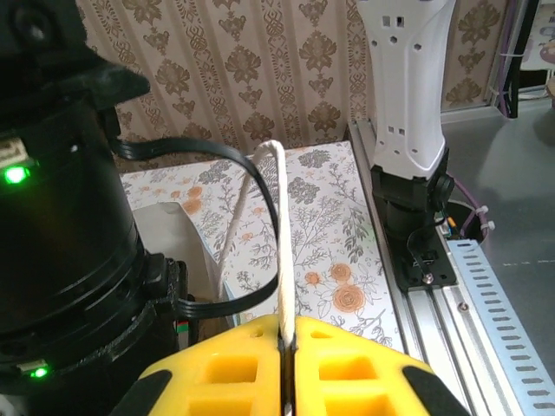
Q: Under the rule 'ignore the motor unless it is the nearer of it and the arm shell to the lens', is the motor ignored?
A: no
Q: If the gripper drifted off the motor and ended up over the arm shell, which way did it drift, right or left?
A: right
Q: Seen from the wrist camera, if the motor were carried over to a box held by the gripper, which way would the motor move, left or right?
A: right
Q: Is it true that the arm shell is anywhere but the left half of the image?
A: yes
Q: If a loop walks image rows from top to bottom, which of the motor or the arm shell does it hit first?
A: the arm shell
